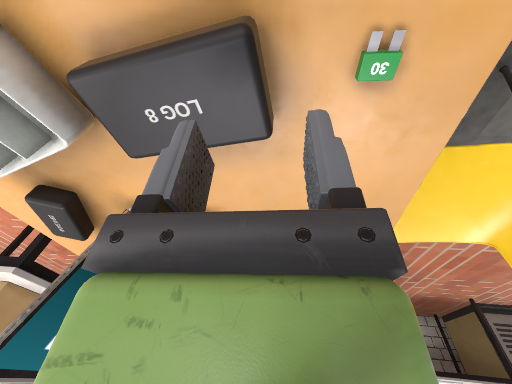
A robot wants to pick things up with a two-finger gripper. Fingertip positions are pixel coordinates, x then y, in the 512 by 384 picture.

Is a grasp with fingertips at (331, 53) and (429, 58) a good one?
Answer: Yes

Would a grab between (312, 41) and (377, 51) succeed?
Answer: No

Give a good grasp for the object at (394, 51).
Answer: [[346, 55], [413, 56]]

